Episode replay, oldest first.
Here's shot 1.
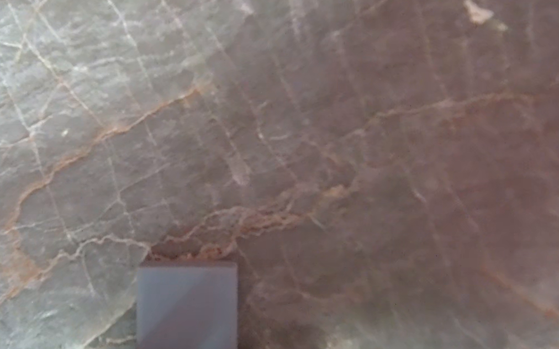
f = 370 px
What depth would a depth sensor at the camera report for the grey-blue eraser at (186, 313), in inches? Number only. 3.5
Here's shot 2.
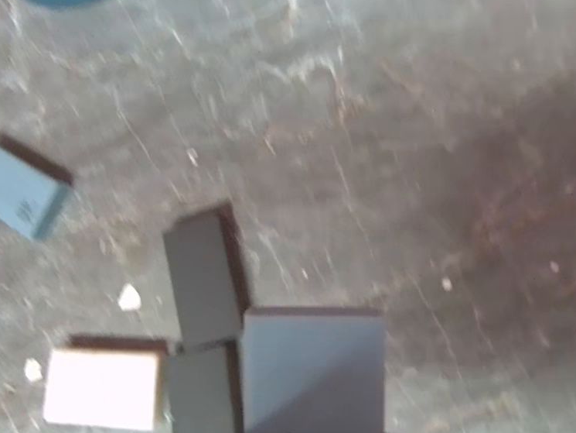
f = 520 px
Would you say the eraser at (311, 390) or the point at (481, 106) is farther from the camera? point at (481, 106)
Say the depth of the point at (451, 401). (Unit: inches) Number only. 7.3
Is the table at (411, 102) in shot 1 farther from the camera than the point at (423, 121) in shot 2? No
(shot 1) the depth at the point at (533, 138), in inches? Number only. 4.4
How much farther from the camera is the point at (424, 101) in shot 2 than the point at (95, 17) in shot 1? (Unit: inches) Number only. 4.3
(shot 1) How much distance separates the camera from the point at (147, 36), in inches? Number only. 3.8
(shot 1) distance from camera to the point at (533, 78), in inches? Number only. 4.4
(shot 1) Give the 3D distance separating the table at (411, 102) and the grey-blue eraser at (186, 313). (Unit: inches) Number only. 3.0
